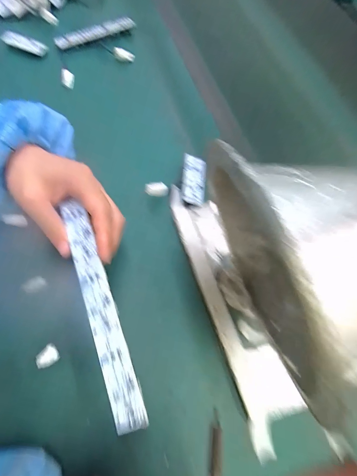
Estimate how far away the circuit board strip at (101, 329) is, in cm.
19.8
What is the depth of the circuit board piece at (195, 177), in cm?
28.8
